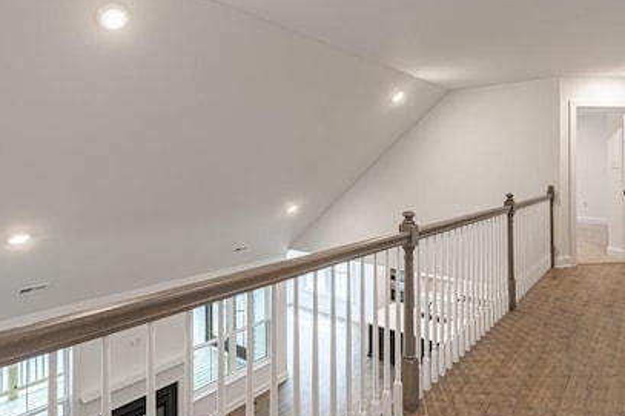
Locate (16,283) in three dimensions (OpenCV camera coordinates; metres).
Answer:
(-2.85, 0.71, 4.29)

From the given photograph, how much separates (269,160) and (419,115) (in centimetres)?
263

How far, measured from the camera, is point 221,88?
141 inches

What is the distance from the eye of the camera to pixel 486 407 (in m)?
2.42

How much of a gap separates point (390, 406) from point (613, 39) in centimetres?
360

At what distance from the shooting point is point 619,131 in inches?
234

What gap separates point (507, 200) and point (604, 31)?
1.57 m

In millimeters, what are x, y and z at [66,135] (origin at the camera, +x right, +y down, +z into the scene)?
(-1746, -519, 3100)

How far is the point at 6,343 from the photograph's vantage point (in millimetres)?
922

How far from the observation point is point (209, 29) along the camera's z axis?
2988 mm

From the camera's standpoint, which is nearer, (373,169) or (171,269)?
(171,269)

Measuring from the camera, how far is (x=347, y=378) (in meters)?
1.89

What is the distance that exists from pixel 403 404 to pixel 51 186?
2.97m

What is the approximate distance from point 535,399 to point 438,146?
4.37m

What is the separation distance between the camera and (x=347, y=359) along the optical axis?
1960 millimetres

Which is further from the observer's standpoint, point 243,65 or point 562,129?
point 562,129

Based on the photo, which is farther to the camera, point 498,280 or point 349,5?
point 498,280

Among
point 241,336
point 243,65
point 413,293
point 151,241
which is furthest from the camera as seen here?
point 241,336

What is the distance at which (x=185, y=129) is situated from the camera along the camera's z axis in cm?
377

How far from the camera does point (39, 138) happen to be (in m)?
2.98

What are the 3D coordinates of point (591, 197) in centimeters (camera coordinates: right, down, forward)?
(584, -26, 942)

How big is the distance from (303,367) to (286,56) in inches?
228

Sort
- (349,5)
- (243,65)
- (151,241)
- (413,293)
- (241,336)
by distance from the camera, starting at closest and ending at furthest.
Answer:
(413,293), (349,5), (243,65), (151,241), (241,336)
